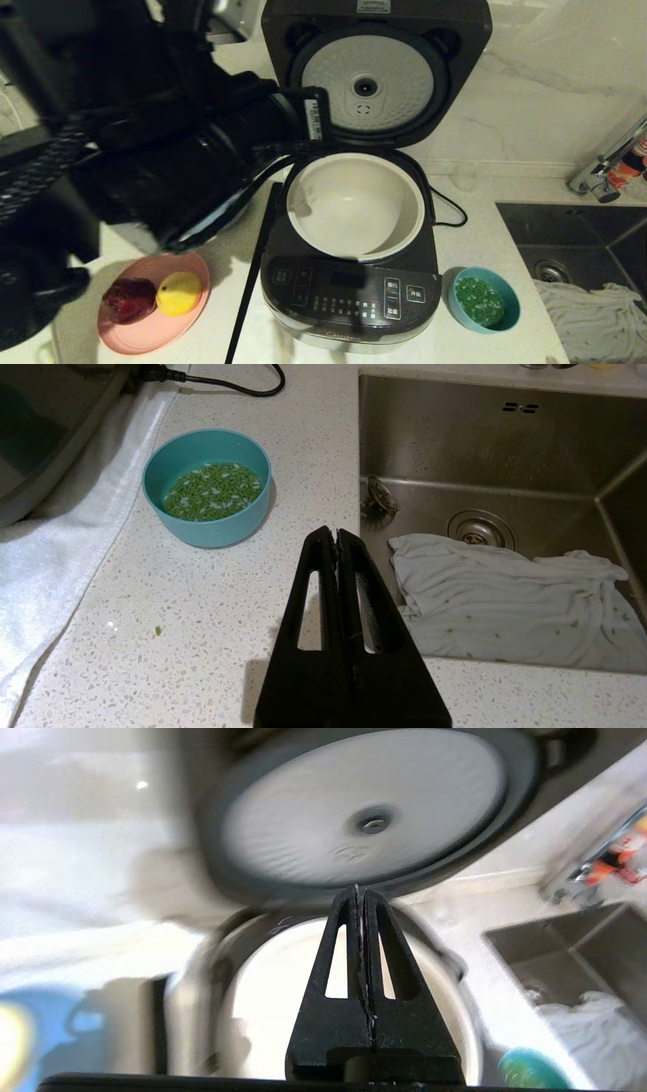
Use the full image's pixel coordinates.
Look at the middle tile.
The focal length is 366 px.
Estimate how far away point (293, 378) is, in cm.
46.9
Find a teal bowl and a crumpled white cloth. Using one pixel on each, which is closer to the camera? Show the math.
Teal bowl: pixel (208, 488), depth ≈ 36.1 cm
Crumpled white cloth: pixel (508, 601), depth ≈ 55.7 cm
Comparison: 36.1 < 55.7
Answer: teal bowl
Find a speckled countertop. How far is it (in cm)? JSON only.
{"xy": [191, 646], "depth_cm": 30.3}
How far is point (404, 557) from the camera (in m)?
0.59
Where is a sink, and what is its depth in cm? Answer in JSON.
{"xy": [502, 454], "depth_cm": 59.0}
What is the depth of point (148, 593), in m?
0.32
